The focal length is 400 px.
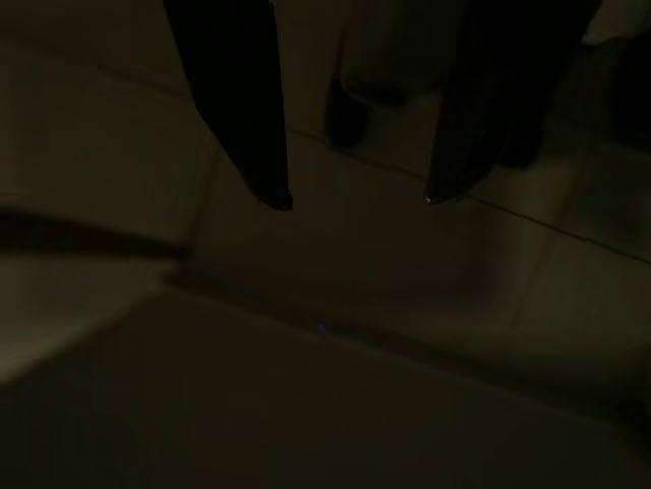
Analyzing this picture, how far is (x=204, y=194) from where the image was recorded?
679 mm

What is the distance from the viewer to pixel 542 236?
26.34 inches

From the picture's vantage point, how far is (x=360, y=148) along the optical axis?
0.650 m

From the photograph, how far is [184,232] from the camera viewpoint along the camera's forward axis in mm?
689

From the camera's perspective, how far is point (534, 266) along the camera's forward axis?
2.231 ft

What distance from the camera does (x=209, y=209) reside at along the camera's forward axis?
683 mm

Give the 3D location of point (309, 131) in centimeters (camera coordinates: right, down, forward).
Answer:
(-2.6, -19.2, 64.9)

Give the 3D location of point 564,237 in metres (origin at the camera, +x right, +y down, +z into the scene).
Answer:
(0.398, -0.023, 0.668)

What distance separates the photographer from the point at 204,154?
669 millimetres

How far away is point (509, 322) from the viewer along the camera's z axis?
0.703 m

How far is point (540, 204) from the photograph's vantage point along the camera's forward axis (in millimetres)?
658
